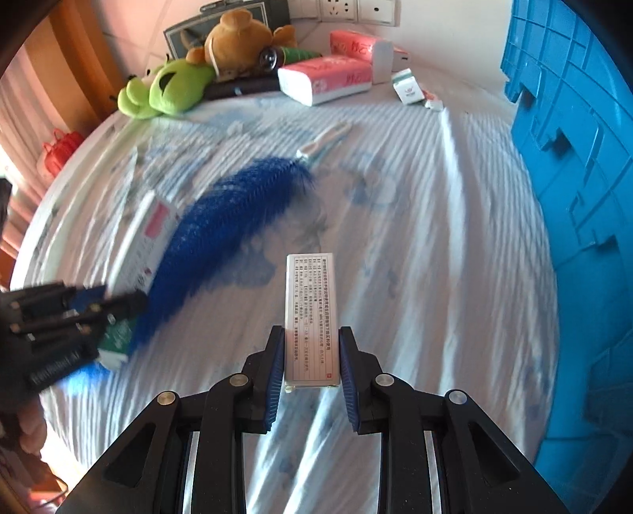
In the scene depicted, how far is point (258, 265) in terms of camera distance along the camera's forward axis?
0.613ft

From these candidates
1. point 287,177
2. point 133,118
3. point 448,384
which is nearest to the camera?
point 448,384

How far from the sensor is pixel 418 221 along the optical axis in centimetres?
19.2

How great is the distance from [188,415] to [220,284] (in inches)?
5.16

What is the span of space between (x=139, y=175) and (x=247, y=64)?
0.236 m

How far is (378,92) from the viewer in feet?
0.962

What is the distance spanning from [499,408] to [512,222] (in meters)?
0.179

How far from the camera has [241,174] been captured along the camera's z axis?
0.201 metres

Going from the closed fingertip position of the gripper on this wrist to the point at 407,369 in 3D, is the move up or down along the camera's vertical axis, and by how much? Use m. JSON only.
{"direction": "down", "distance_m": 0.031}

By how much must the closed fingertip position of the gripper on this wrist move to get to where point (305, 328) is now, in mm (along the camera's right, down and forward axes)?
(-4, -8, -13)

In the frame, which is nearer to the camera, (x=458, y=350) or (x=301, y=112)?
(x=458, y=350)

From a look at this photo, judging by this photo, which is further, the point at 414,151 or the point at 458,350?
the point at 414,151

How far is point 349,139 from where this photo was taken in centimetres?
24.3

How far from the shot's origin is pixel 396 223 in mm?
193

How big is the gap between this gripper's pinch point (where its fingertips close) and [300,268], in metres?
0.038

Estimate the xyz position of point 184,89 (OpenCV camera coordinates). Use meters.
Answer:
(-0.204, -0.289, 0.273)

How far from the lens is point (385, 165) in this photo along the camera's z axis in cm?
22.3

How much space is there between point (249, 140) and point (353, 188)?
146mm

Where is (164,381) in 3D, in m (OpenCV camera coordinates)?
(-0.116, 0.089, 0.152)

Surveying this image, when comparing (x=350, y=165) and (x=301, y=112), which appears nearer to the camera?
(x=350, y=165)

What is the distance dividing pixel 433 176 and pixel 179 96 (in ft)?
1.267

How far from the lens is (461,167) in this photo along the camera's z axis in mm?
218

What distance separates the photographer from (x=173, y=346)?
6.46 inches

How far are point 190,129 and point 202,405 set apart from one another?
371mm

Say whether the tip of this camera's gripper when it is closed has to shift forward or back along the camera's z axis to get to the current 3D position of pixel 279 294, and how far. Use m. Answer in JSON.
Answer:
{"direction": "forward", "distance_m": 0.047}

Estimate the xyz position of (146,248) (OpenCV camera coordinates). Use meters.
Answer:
(-0.121, -0.015, 0.149)

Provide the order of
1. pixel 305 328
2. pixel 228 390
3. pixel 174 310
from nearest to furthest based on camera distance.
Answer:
pixel 228 390 → pixel 305 328 → pixel 174 310
